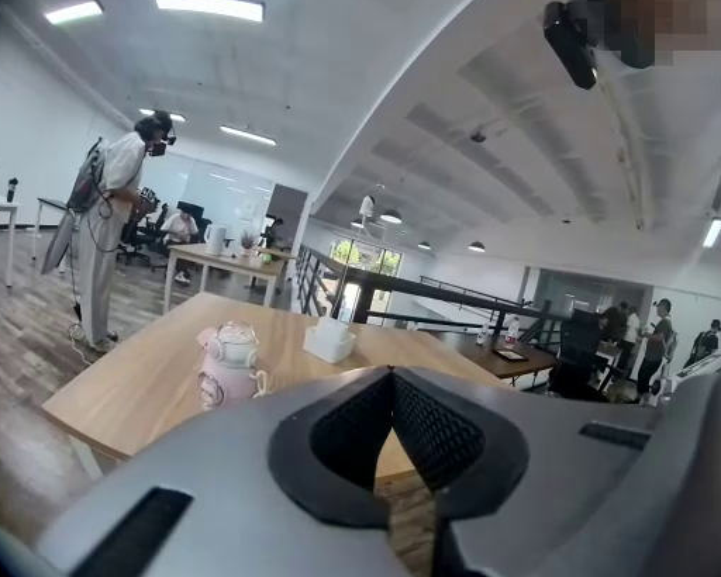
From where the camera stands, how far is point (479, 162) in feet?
10.806

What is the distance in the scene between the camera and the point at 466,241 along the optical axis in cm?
581.8

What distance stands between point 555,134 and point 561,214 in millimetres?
3163

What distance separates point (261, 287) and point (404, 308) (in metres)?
3.863

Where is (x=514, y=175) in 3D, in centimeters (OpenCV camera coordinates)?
(314.3, -231.7, 329.6)

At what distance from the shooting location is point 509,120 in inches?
77.65

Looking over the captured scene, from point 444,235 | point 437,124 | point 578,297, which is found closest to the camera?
point 437,124

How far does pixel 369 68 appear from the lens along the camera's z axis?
81.05 inches

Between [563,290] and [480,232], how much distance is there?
2.893 metres

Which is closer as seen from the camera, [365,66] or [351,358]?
[351,358]

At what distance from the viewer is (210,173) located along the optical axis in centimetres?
407.0

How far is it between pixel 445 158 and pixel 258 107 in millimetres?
4208

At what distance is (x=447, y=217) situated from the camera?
243.63 inches

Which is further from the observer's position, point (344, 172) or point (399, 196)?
point (399, 196)

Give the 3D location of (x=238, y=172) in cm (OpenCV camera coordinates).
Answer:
(-294.8, -262.8, 431.9)

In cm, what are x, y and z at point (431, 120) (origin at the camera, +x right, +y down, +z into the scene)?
(111.0, -279.7, 275.2)

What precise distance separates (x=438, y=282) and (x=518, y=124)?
4.665 m

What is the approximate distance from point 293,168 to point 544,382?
656.7 centimetres

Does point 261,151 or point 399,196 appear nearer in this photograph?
point 261,151

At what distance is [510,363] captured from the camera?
950 millimetres

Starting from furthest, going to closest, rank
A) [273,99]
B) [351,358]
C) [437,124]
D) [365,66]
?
[273,99]
[437,124]
[365,66]
[351,358]

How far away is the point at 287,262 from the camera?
17.721ft

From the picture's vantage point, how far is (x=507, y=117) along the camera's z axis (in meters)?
1.905
